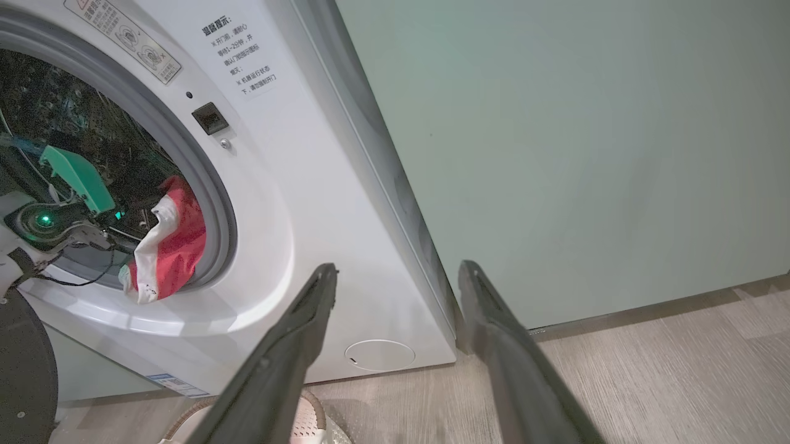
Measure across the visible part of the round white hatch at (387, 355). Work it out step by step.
Physical size ≈ 11.4 cm
Endpoints: (344, 355), (415, 355)
Apparent size = 415 − 344 = 71 px
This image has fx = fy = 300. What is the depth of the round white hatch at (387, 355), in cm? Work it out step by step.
Distance from the camera = focal length × physical size ÷ apparent size = 300 × 11.4 ÷ 71 = 48.2 cm
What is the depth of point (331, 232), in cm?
30.8
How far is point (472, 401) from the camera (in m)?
0.47
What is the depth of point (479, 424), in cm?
44.2
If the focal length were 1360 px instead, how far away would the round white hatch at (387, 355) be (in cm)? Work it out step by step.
Distance from the camera = focal length × physical size ÷ apparent size = 1360 × 11.4 ÷ 71 = 218.4 cm
